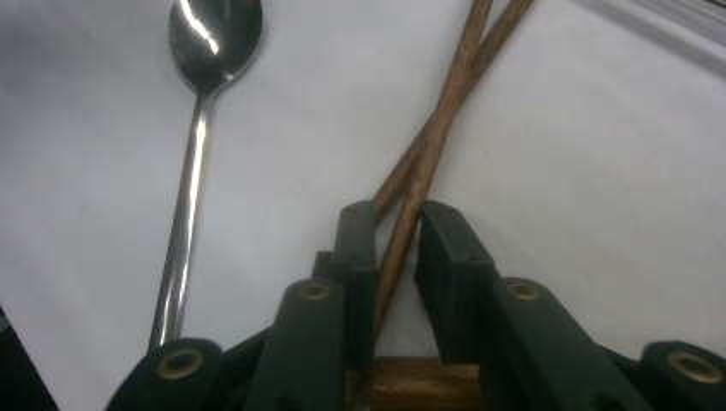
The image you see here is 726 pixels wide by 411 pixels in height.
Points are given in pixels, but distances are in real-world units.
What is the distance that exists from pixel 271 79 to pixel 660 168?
0.440 ft

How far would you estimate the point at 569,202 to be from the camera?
11.4 cm

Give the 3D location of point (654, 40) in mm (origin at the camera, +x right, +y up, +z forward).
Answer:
(105, 60, 133)

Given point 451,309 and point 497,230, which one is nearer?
point 451,309

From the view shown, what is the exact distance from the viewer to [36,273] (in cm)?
11.8

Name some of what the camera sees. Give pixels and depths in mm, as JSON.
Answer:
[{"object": "steel spoon", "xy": [192, 172], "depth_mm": 127}]

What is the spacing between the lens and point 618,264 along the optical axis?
0.106m

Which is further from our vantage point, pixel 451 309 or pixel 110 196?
pixel 110 196

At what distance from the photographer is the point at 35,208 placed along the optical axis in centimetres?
12.7

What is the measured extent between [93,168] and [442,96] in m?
0.123

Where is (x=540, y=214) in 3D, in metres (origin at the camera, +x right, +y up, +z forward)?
(0.054, -0.003, 0.113)

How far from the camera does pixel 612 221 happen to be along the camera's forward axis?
11.1cm

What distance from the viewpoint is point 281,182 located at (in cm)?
12.3

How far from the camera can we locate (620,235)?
0.109m

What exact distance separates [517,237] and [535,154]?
0.029 m

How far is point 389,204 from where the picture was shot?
0.115 m
